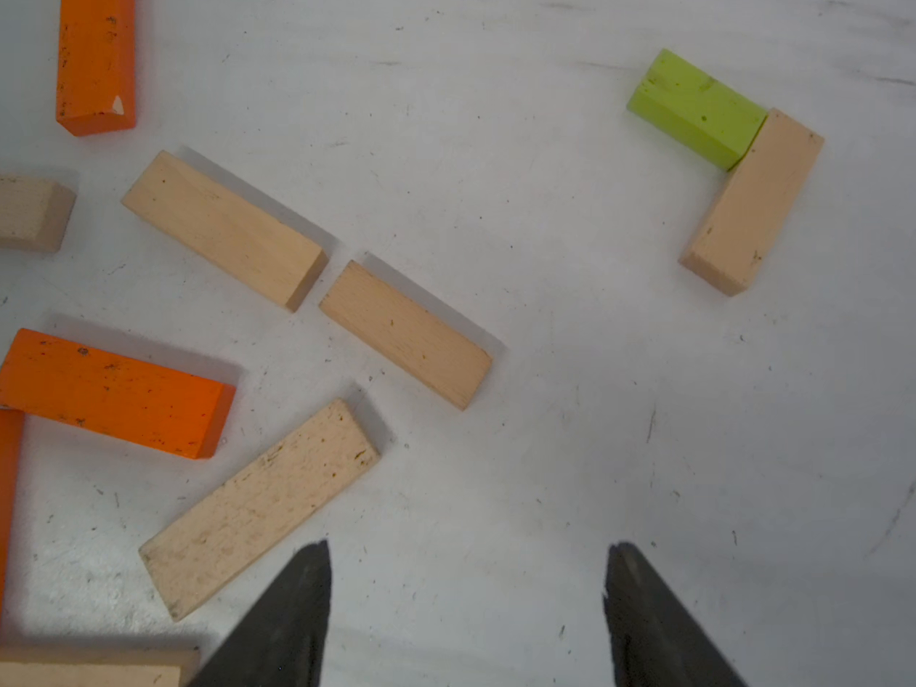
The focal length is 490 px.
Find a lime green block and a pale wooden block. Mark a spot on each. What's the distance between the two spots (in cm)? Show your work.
Lime green block: pixel (706, 115), depth ~ 23.9 cm
Pale wooden block: pixel (197, 554), depth ~ 18.1 cm
Offset in the image plane ~ 27.7 cm
Depth offset = 23.9 - 18.1 = 5.8 cm
Straight-line distance = sqrt(offset in the image plane**2 + depth offset**2) = sqrt(27.7**2 + 5.8**2) = 28.3 cm
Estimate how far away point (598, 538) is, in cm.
20.0
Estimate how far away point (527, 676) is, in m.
0.186
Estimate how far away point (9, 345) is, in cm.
21.3
